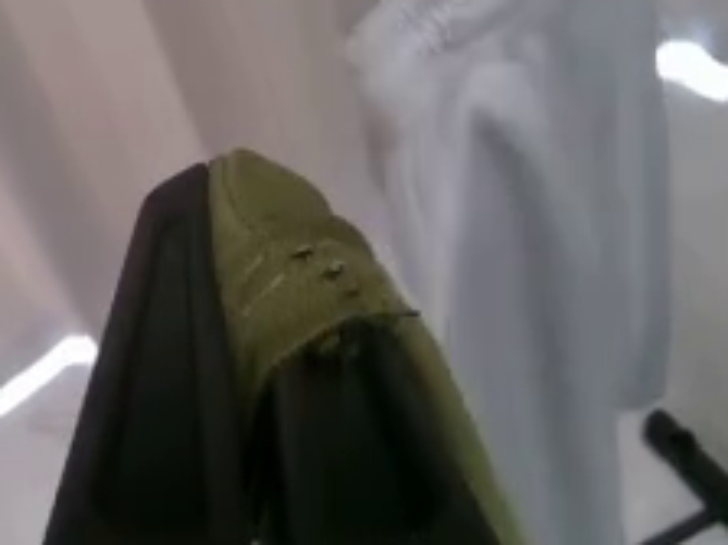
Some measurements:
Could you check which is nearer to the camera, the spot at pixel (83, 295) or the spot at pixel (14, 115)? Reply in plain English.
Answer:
The spot at pixel (14, 115), it seems.
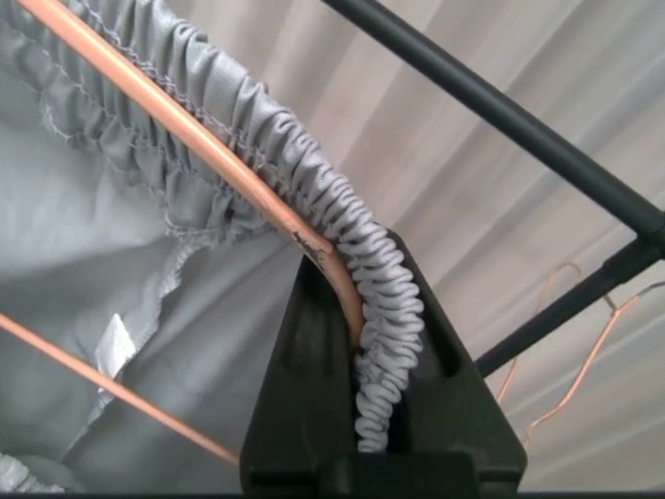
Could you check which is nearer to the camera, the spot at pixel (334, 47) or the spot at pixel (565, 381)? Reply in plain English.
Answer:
The spot at pixel (334, 47), it seems.
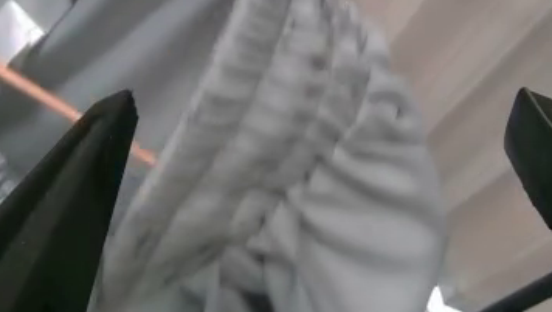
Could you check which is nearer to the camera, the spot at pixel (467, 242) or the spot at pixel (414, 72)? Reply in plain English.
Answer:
The spot at pixel (414, 72), it seems.
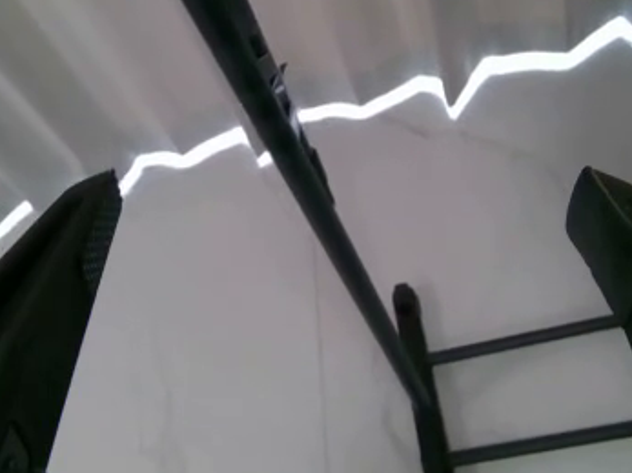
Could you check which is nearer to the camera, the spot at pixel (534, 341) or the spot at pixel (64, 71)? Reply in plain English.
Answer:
The spot at pixel (534, 341), it seems.
